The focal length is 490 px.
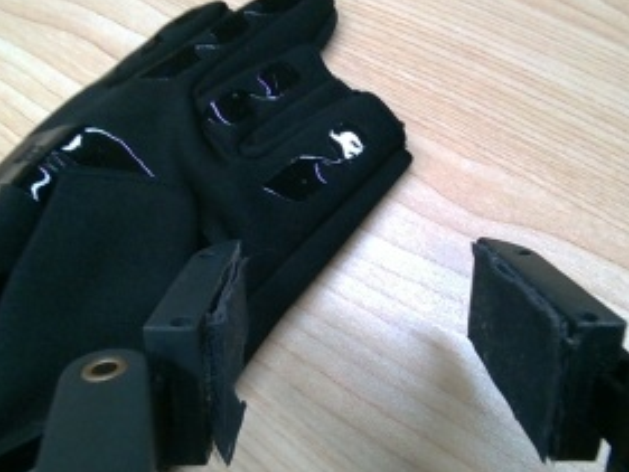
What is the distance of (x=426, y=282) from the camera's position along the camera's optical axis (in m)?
0.126

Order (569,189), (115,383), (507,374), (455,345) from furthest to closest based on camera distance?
(569,189) → (455,345) → (507,374) → (115,383)

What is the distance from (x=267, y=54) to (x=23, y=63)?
0.091m

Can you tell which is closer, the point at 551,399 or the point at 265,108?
the point at 551,399

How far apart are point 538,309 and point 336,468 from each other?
0.060 metres

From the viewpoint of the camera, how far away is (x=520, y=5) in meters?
0.180

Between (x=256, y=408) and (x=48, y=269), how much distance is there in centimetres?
5.7

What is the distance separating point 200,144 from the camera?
133 mm

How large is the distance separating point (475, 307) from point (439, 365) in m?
0.027

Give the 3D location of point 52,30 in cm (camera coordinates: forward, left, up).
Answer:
(18.2, 9.8, 7.7)

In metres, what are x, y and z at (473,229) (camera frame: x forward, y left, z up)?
(0.134, -0.044, 0.002)

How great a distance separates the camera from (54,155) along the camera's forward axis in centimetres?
11.9

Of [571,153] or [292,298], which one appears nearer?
[292,298]

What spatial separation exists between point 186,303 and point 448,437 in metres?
0.070

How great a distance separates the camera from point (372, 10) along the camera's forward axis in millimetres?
181

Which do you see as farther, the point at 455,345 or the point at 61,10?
the point at 61,10

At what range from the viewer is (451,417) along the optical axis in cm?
11.0

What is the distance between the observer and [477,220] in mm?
135

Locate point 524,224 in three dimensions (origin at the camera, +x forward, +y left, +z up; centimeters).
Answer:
(13.4, -5.8, 0.3)

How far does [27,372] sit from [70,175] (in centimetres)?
5.0

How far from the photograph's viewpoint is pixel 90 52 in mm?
175

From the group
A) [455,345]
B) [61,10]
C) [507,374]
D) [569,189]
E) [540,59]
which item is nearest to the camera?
[507,374]

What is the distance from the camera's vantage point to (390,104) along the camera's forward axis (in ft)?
0.518
